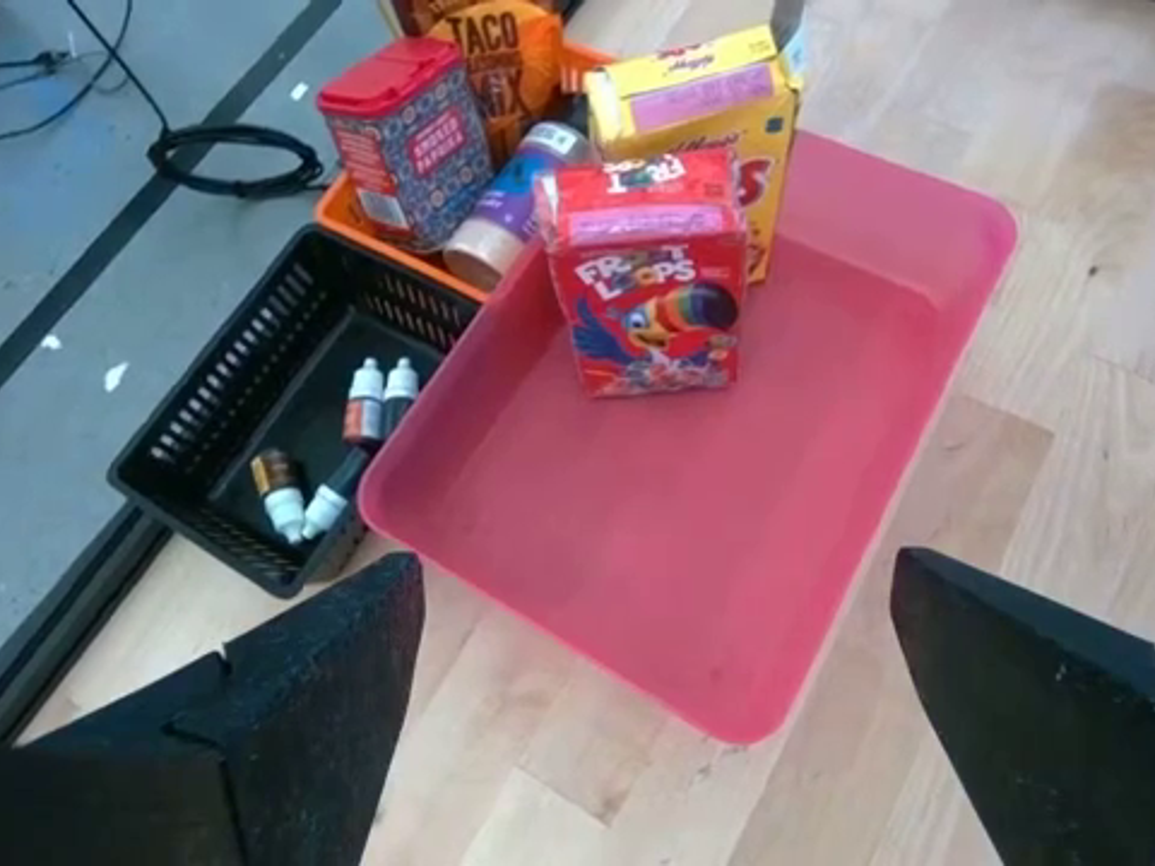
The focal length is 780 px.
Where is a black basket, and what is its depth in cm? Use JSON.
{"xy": [328, 313], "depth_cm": 41.1}
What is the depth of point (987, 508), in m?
0.348
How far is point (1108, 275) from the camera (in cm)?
38.3
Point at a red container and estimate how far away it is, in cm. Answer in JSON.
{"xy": [398, 104], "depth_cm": 34.5}
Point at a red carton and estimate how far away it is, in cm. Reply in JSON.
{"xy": [646, 229], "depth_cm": 27.3}
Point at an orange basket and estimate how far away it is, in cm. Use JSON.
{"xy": [340, 217], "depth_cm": 38.7}
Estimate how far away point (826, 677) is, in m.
0.330
